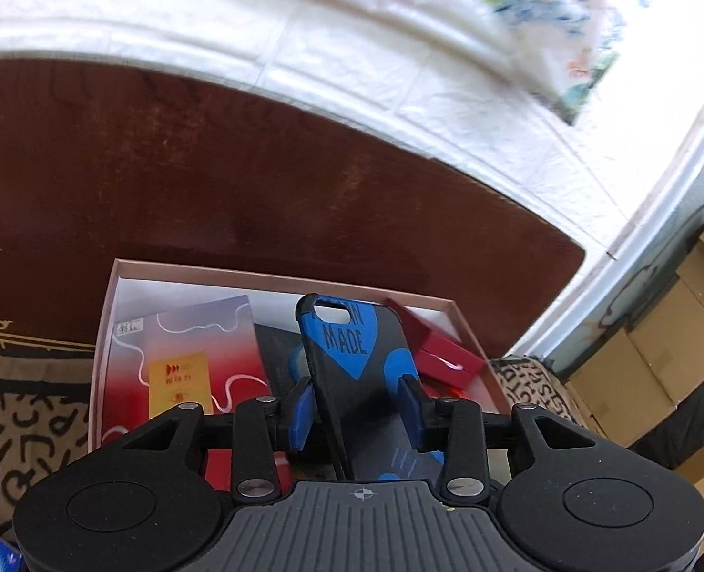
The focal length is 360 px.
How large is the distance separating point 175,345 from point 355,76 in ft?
0.689

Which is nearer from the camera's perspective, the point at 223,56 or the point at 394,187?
the point at 223,56

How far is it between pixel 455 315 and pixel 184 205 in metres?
0.258

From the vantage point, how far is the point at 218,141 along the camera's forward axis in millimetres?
185

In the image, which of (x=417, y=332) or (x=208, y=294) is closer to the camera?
(x=208, y=294)

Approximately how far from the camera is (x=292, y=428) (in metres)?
0.094

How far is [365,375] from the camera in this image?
149 millimetres

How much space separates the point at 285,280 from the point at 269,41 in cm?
16.7

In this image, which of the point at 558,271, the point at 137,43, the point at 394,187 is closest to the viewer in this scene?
the point at 137,43

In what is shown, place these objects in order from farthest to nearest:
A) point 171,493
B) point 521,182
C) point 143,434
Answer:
1. point 521,182
2. point 143,434
3. point 171,493

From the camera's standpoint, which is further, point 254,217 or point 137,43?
point 254,217

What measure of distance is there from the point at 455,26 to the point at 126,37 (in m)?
0.203

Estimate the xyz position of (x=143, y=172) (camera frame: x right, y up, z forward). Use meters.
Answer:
(-0.123, 0.068, 0.177)

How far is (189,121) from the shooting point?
0.554 feet

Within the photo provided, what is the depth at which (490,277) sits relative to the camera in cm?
37.9

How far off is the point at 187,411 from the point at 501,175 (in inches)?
13.70

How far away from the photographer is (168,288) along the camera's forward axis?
22.1cm

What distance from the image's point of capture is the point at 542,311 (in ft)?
1.638

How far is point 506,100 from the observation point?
0.871 feet

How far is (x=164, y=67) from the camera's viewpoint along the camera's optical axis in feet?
0.475

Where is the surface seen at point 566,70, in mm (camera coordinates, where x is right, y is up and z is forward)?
(152, 157, 186)

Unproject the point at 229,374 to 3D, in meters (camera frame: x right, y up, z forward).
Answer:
(-0.068, -0.048, 0.184)

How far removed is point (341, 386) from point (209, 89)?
0.166 metres
